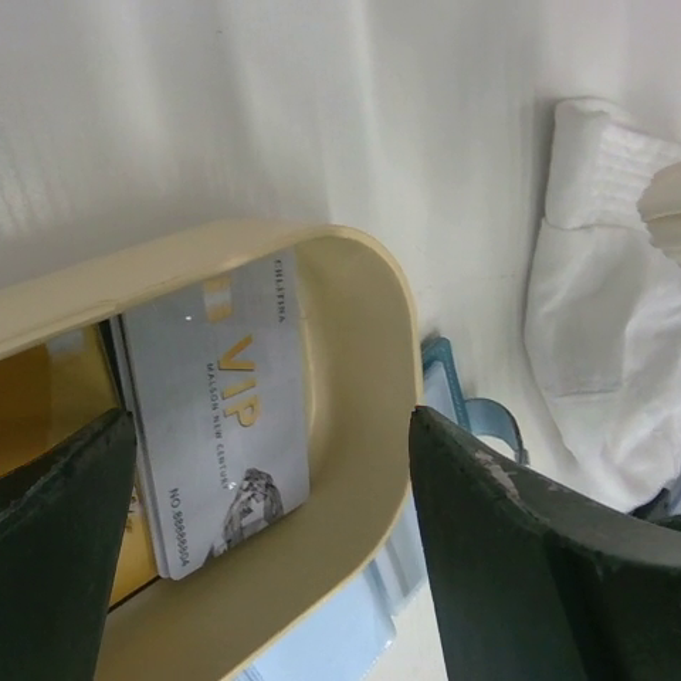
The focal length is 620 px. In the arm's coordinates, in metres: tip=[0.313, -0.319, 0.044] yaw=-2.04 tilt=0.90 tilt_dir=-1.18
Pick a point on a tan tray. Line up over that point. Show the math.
Tan tray: pixel (190, 630)
Where the gripper would land: (218, 396)
Error right in the image ≈ -0.020 m
Error up in the image ≈ -0.056 m
Image right, in the arm's axes = (cos(yaw), sin(yaw)) = (cos(-2.04), sin(-2.04)) = (-0.452, -0.892)
Image up, in the arm's axes = (-sin(yaw), cos(yaw)) = (0.892, -0.452)
Move = error right · image right + error up · image up = -0.020 · (-0.452, -0.892) + (-0.056) · (0.892, -0.452) = (-0.041, 0.043) m
Goal = tip + move = (0.313, -0.319) + (-0.041, 0.043) = (0.272, -0.276) m
Length of the move = √((-0.041)² + 0.043²) = 0.059 m
Already lined up (within 0.02 m)? 0.059 ≥ 0.02, so no
